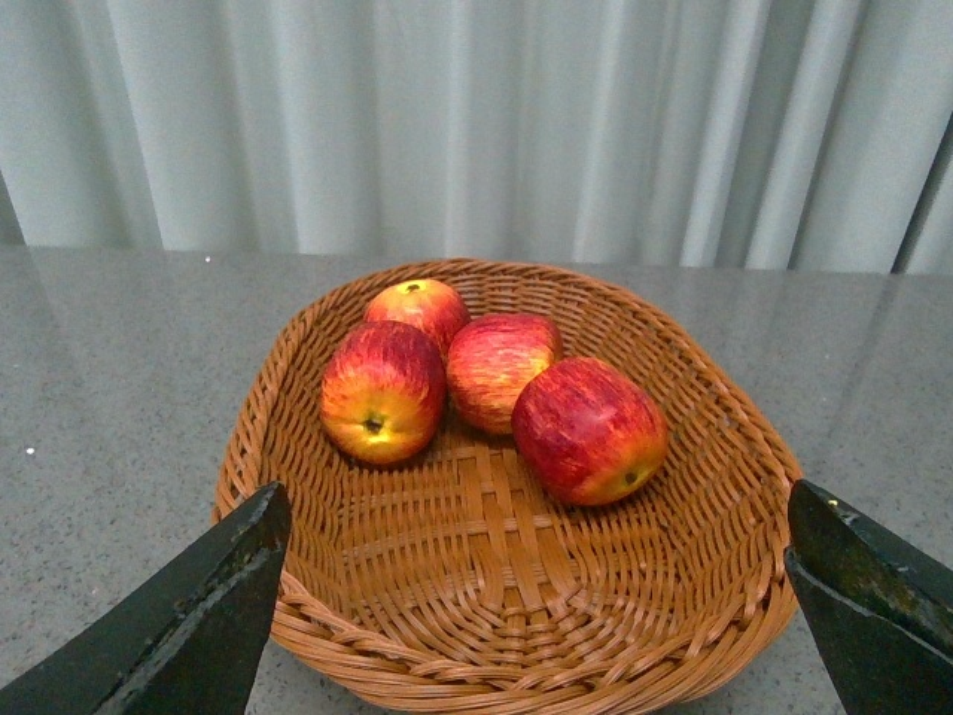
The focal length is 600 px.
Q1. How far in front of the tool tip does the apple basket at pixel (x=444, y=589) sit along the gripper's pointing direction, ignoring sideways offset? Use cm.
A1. ~9.4 centimetres.

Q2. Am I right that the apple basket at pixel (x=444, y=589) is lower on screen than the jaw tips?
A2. Yes.

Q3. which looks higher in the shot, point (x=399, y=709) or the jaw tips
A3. The jaw tips.

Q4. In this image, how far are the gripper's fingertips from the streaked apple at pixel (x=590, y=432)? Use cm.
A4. ~16.8 centimetres.

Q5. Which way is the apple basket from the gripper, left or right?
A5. Left.

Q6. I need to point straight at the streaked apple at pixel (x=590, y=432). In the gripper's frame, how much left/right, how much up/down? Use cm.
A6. Right 4.2 centimetres, down 8.8 centimetres.

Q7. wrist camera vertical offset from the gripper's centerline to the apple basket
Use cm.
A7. Down 13.9 centimetres.

